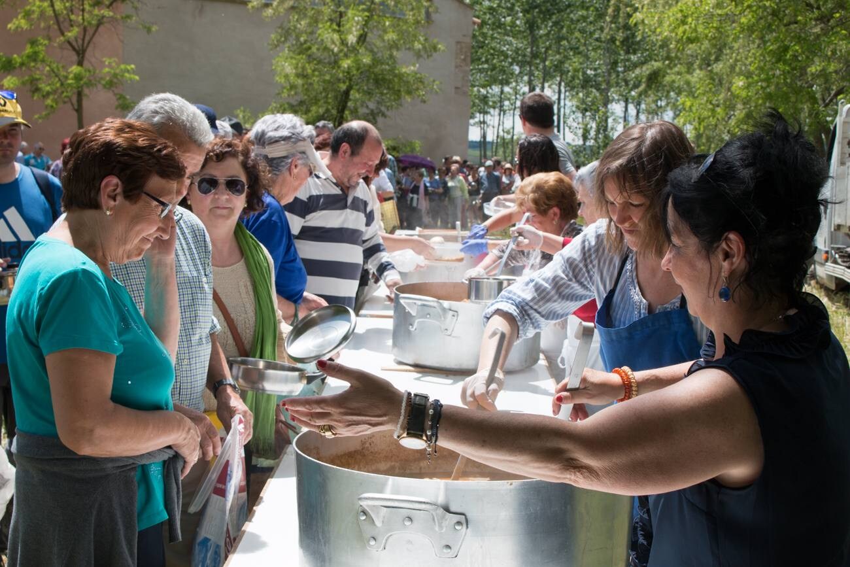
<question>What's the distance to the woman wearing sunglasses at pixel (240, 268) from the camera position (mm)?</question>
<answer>That's 3352 millimetres.</answer>
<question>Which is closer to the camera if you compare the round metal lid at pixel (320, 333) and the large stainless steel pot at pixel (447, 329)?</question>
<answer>The round metal lid.</answer>
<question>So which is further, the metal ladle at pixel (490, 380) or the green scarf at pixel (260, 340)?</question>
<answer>The green scarf is the farther one.</answer>
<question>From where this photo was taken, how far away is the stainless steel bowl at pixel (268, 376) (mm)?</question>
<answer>Close to 2893 millimetres.</answer>
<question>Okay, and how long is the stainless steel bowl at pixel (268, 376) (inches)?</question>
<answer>around 7.2 inches</answer>
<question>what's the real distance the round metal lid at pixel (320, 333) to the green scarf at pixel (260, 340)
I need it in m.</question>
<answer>Roughly 0.322 metres in a straight line.</answer>
